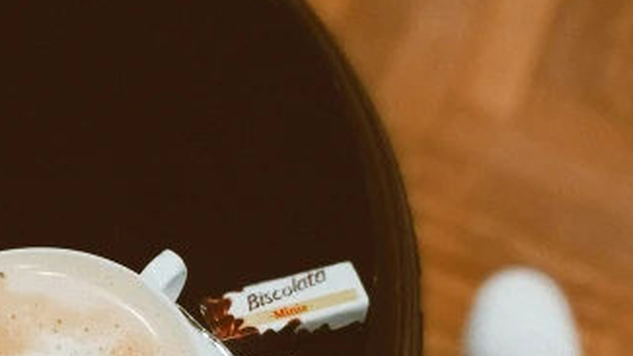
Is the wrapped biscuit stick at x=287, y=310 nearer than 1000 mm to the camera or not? Yep.
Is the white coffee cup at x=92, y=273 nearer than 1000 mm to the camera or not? Yep.
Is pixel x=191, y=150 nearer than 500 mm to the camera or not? Nope.
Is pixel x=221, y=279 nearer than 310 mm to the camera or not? Nope.
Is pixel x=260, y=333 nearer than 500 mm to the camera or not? Nope.
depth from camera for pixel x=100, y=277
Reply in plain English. From where the picture was taken, pixel x=100, y=277 is about 57.6 cm away.
